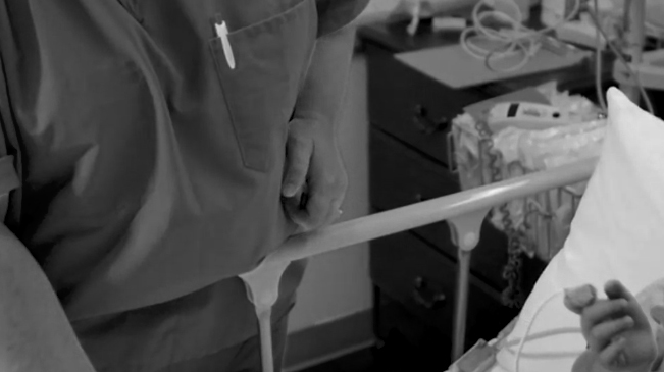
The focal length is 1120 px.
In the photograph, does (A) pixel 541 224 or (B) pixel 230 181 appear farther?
(A) pixel 541 224

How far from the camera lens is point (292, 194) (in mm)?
1223

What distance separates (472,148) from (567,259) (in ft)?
1.67

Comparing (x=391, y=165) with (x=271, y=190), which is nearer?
(x=271, y=190)

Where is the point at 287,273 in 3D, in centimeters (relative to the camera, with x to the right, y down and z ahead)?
(-5, 10, 135)

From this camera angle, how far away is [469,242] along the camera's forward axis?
1461mm

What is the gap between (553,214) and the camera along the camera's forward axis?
182 centimetres

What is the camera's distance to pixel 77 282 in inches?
43.1

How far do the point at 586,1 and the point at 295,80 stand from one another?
1.28 meters

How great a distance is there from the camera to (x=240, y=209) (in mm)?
1126

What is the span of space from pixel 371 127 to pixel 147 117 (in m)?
1.51

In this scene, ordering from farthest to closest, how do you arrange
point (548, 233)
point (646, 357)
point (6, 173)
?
point (548, 233) → point (646, 357) → point (6, 173)

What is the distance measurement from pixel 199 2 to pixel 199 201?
191 millimetres

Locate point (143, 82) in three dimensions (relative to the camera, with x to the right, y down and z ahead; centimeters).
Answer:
(-17, -9, 101)

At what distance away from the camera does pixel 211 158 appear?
43.3 inches

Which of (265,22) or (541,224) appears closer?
(265,22)

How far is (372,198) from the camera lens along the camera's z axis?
260 cm

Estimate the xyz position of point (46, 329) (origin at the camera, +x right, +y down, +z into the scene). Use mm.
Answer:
(-251, 126, 1011)

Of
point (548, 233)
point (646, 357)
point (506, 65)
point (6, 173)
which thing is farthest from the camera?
point (506, 65)

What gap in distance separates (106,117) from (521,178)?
2.19 ft

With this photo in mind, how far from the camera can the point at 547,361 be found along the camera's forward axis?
1426 millimetres

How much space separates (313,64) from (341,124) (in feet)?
4.06

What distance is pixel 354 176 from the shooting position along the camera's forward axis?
2606 millimetres
